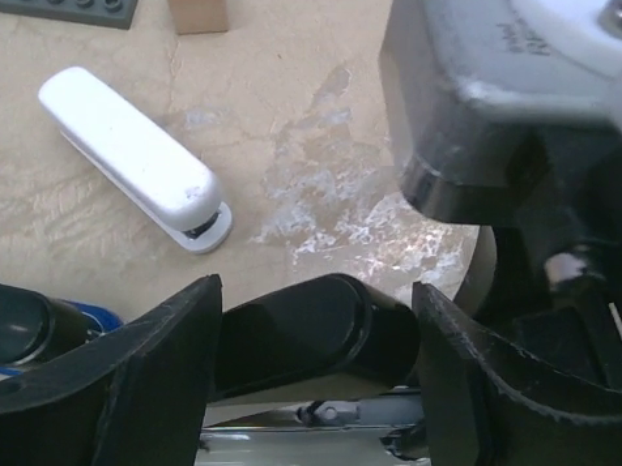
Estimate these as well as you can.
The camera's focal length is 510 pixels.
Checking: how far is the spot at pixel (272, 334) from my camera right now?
5.1 in or so.
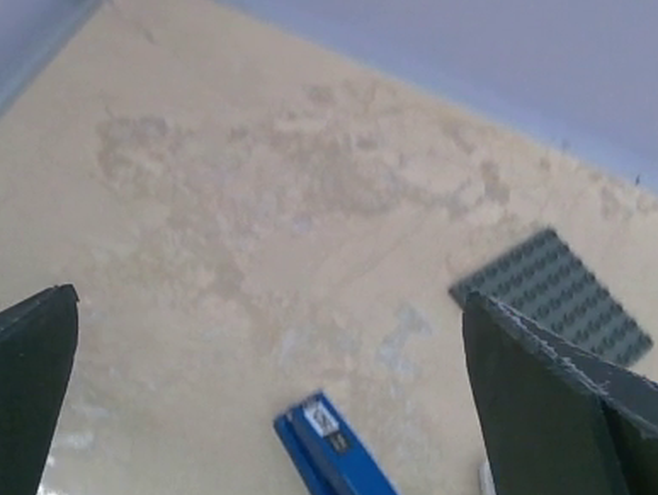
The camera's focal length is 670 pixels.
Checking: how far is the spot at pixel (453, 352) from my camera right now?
19.9 in or so.
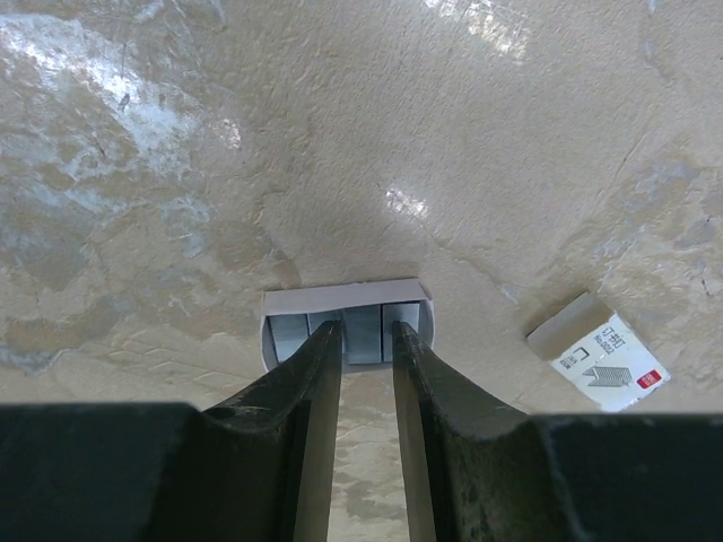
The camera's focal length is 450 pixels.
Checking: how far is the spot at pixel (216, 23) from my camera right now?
4.3 in or so.
